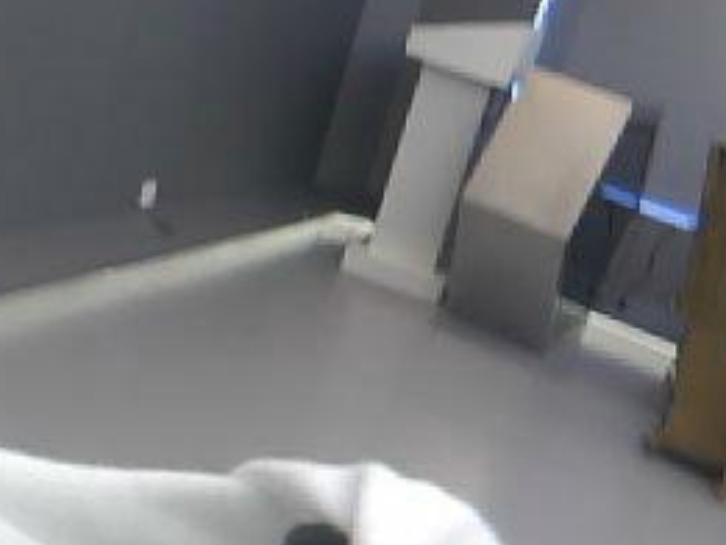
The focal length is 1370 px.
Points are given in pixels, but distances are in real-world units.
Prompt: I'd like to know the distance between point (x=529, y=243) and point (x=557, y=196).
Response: 8.3 in

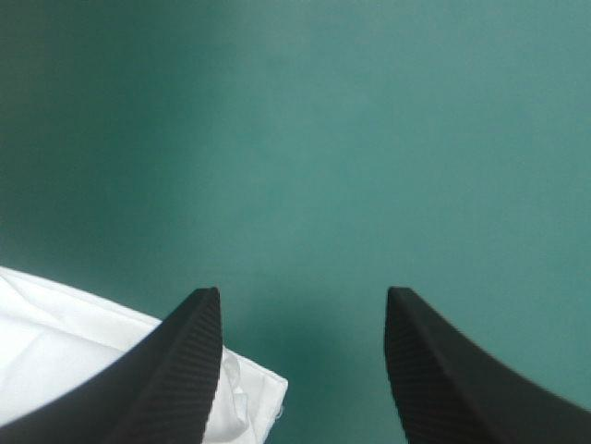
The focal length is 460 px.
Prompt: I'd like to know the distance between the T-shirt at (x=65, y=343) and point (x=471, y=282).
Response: 8.3 in

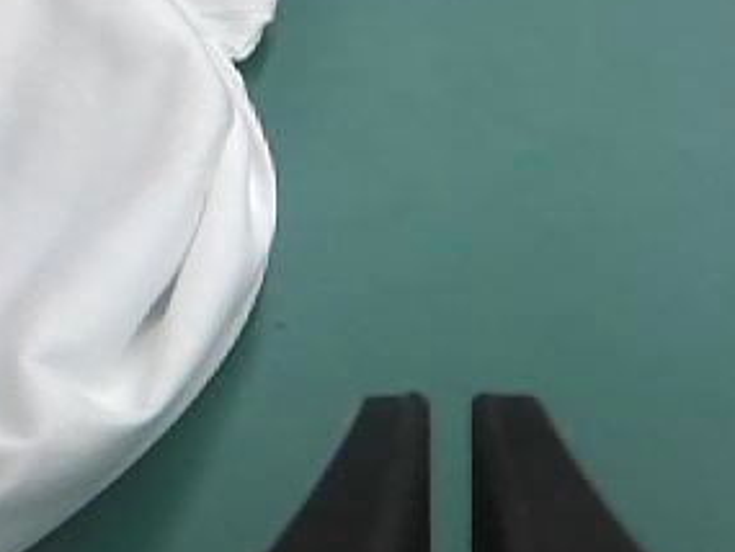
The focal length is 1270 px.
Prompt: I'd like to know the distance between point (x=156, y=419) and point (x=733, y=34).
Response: 15.1 in

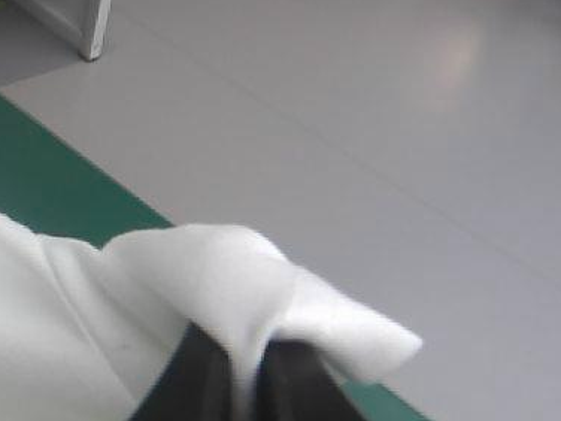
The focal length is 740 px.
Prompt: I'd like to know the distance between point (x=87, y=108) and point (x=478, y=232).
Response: 51.2 in

